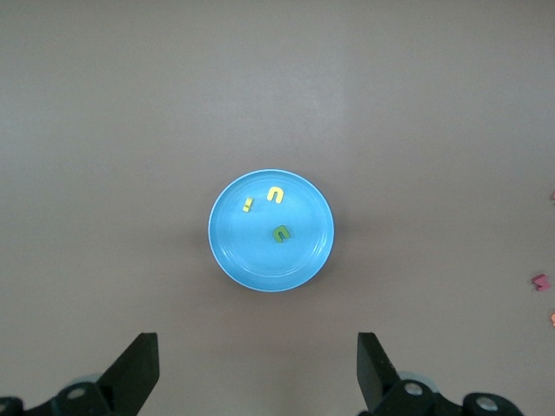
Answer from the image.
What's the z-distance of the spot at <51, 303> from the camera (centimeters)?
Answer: I'd say 57.8 centimeters.
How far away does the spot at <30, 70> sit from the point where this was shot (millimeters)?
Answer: Looks like 521 millimeters.
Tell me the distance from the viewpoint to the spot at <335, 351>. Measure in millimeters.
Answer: Its depth is about 587 millimeters.
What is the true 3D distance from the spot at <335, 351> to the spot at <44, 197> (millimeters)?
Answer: About 554 millimeters.
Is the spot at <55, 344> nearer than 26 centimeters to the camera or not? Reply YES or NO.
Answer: NO
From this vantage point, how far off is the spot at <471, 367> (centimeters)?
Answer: Looks like 59.0 centimeters.
